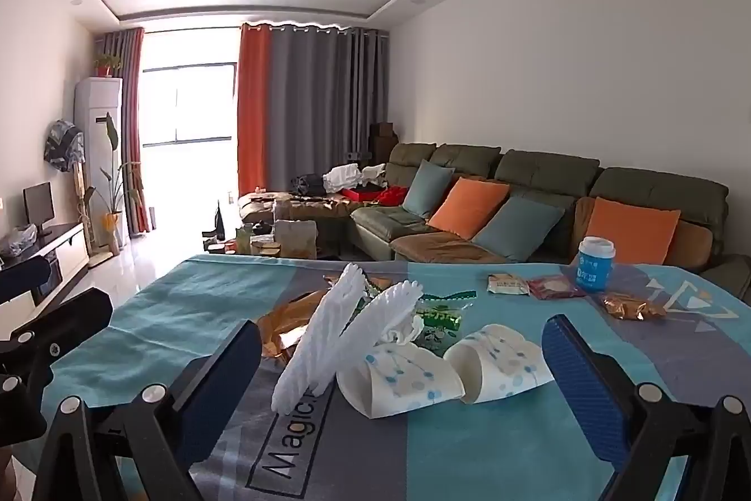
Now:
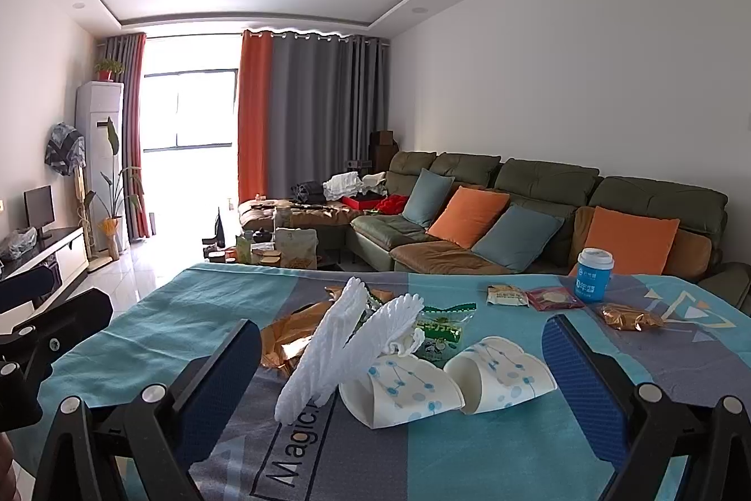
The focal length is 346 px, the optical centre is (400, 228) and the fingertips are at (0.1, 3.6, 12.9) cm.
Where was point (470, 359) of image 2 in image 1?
[471, 347]
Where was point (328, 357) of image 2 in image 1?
[325, 345]
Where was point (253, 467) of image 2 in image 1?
[249, 458]
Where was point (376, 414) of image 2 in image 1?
[374, 403]
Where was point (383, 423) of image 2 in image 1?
[381, 413]
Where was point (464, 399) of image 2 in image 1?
[464, 388]
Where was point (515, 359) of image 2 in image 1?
[517, 347]
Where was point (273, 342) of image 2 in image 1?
[270, 331]
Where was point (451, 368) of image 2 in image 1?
[451, 356]
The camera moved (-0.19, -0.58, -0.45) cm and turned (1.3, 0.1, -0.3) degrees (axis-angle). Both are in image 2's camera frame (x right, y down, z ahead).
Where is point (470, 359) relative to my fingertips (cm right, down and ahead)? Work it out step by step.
Same point in image 1: (471, 347)
Lens distortion: small
Corrected for the turn = (471, 347) rotated by (-1.3, -0.1, 0.3) degrees = (470, 356)
Shift in y = 356 - 359 = -3 px, too small to triangulate
Estimated depth ≈ 25.8 cm
Right of the camera ≈ 5.6 cm
Down from the camera ≈ 10.5 cm
From the fingertips = (right, down, depth) - fingertips = (5.6, 10.5, 25.8) - (0.1, 3.6, 12.9) = (5.5, 6.9, 12.9) cm
Would the fingertips close on that exact spot? no
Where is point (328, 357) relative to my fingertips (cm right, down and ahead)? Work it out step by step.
Same point in image 1: (325, 345)
Lens distortion: small
Corrected for the turn = (325, 345) rotated by (-1.3, -0.1, 0.3) degrees = (323, 353)
Shift in x = 323 - 328 = -5 px, too small to triangulate
Estimated depth ≈ 23.5 cm
Right of the camera ≈ -5.3 cm
Down from the camera ≈ 9.4 cm
From the fingertips = (right, down, depth) - fingertips = (-5.3, 9.4, 23.5) - (0.1, 3.6, 12.9) = (-5.4, 5.8, 10.6) cm
Would the fingertips close on that exact spot? no
